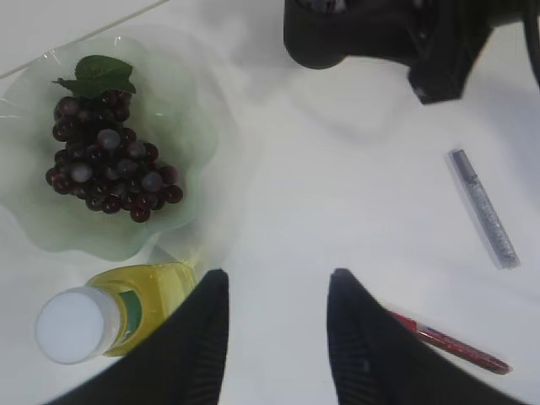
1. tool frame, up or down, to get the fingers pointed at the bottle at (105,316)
It's down in the gripper's frame.
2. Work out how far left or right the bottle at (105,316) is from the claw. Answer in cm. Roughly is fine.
9 cm to the left, more or less.
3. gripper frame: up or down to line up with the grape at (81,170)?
It's down.
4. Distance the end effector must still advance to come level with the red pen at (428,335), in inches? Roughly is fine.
9 in in the pointing direction.
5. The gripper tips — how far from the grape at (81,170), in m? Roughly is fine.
Around 0.30 m to the grape at (81,170).
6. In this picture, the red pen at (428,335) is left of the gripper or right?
Right for the red pen at (428,335).
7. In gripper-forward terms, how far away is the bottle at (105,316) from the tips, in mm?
88 mm or so.
